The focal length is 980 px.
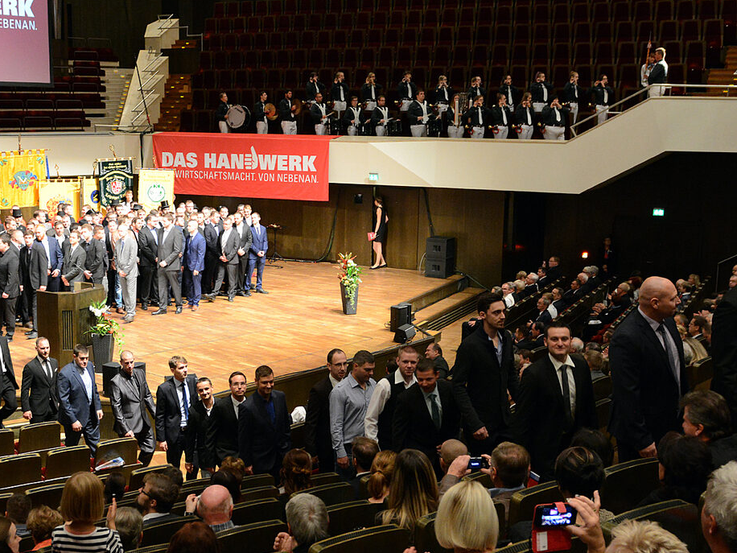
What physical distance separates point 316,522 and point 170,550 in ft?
2.18

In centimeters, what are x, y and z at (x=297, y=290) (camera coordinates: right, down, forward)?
(-109, 22, 1493)

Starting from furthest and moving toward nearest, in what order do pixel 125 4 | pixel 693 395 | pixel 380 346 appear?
pixel 125 4
pixel 380 346
pixel 693 395

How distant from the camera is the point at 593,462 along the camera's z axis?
3.15 metres

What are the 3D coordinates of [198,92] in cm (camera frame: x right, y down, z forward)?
(-317, -343, 1823)

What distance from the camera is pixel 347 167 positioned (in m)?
16.0

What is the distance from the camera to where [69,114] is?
17961mm

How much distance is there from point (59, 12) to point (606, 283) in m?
12.8

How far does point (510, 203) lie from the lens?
15967 mm

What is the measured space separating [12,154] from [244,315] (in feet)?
16.3

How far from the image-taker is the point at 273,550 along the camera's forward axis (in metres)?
3.70

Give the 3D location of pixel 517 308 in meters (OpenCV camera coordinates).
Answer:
(1.83, 0.40, 12.00)

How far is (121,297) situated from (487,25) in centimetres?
801

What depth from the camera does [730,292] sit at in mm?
3925

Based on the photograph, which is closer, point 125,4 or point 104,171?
point 104,171

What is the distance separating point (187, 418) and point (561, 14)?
11363 millimetres

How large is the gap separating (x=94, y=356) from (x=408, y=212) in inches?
324

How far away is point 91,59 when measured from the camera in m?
19.9

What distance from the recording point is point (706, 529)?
7.99 feet

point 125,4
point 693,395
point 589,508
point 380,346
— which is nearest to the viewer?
point 589,508

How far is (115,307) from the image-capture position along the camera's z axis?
13.1 meters

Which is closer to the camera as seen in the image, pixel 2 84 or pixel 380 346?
pixel 380 346

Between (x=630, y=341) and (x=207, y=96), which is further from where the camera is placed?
(x=207, y=96)
